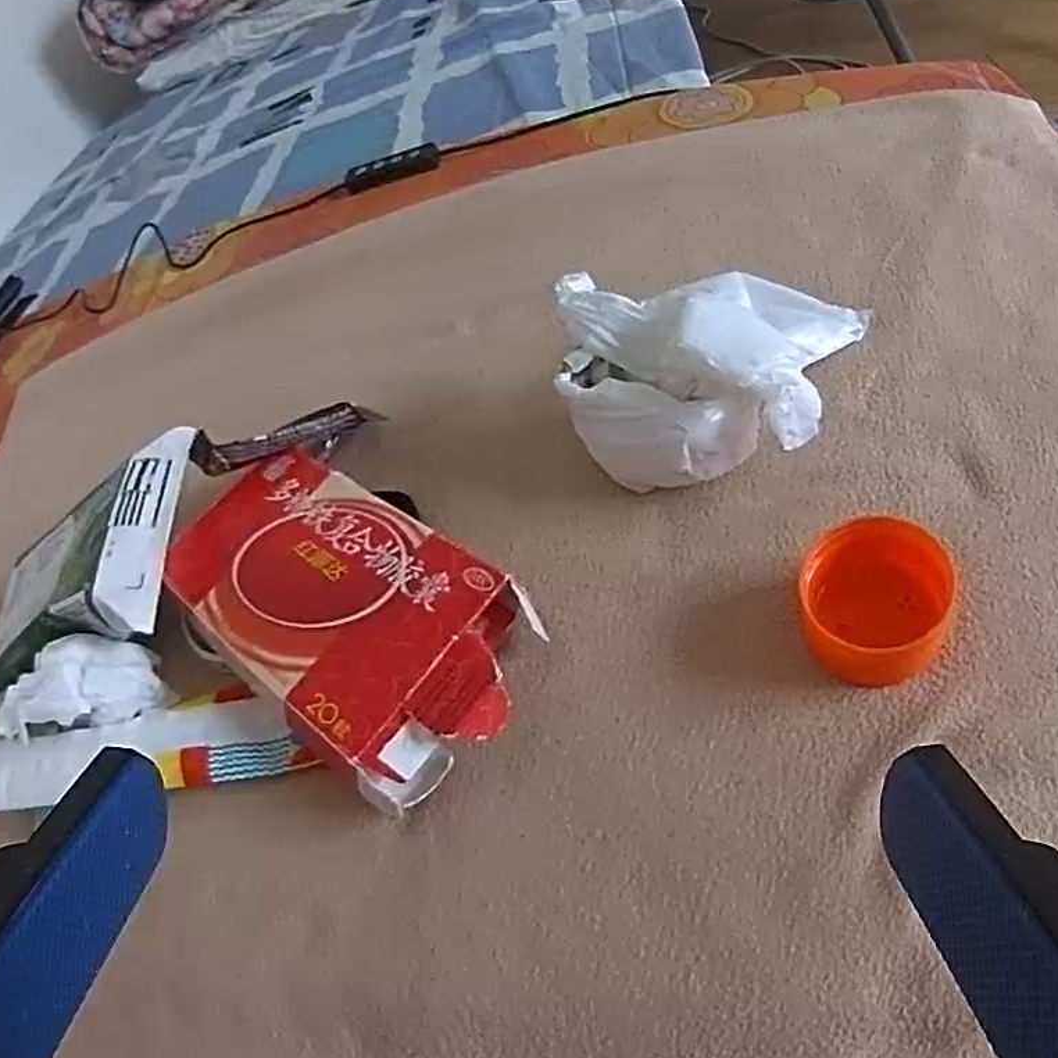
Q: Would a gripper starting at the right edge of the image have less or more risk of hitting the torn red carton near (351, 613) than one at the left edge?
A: less
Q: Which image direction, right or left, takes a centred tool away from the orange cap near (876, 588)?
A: left
